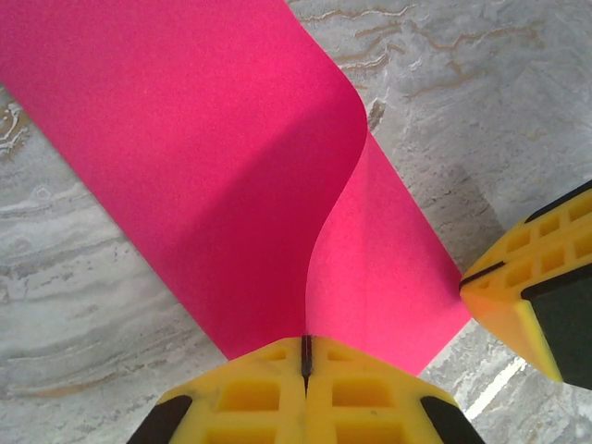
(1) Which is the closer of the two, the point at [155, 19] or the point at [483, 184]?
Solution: The point at [155, 19].
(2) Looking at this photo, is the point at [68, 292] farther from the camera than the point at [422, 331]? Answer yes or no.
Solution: No.
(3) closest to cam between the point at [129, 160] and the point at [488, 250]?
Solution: The point at [129, 160].
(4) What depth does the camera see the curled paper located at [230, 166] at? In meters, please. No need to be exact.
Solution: 0.13 metres.
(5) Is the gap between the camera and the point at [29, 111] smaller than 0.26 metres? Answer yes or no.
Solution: Yes.
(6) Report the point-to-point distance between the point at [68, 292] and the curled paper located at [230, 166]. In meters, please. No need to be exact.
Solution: 0.06 metres.
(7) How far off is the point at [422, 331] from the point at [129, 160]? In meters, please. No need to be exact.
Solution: 0.13 metres.
